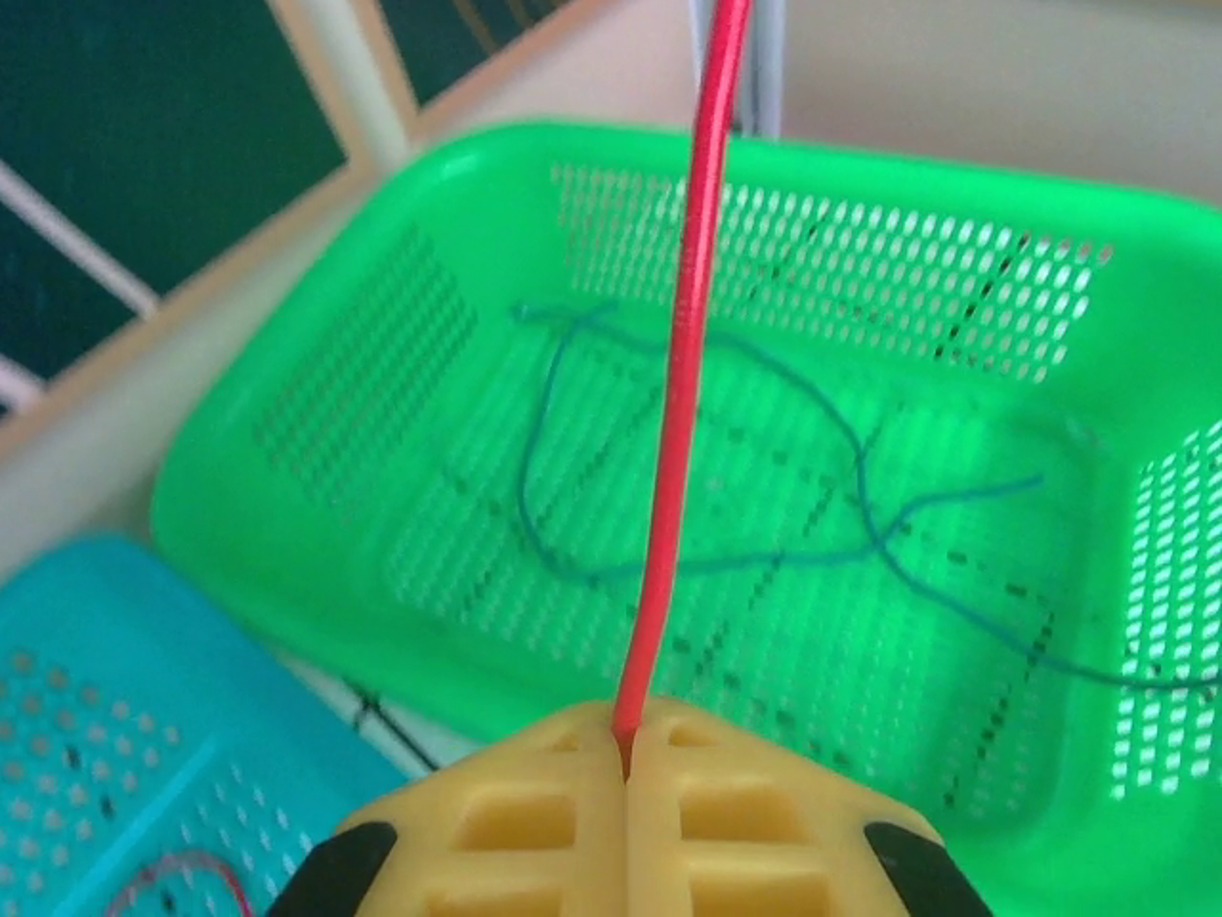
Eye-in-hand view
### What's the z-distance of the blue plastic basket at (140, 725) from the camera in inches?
11 inches.

